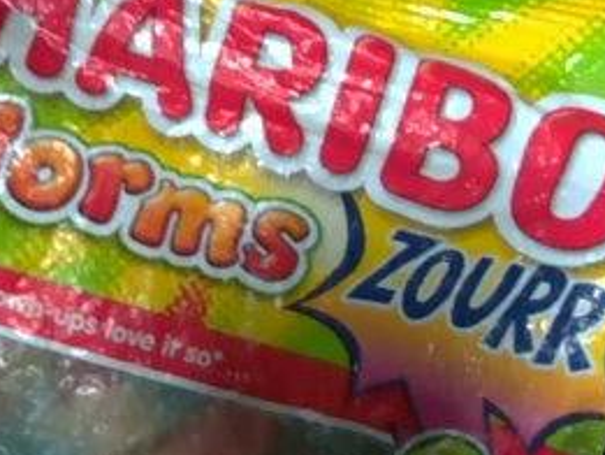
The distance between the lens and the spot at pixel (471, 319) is 4.5 inches.
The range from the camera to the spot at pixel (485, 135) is 4.4 inches.
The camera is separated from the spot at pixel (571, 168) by 4.4 inches.
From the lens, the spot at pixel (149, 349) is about 4.4 inches away.
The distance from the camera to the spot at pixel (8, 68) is 4.3 inches.
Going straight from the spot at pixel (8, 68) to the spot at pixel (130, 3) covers 0.8 inches.
